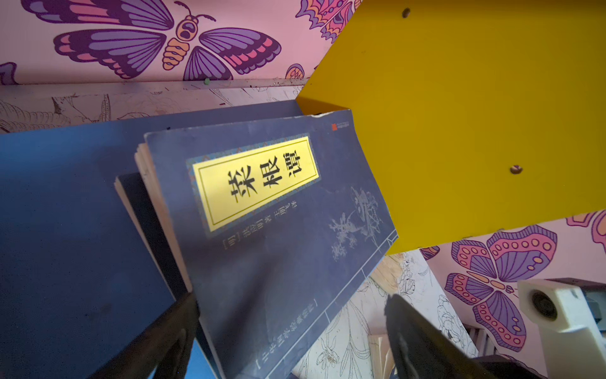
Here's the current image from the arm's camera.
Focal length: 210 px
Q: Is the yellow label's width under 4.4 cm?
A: yes
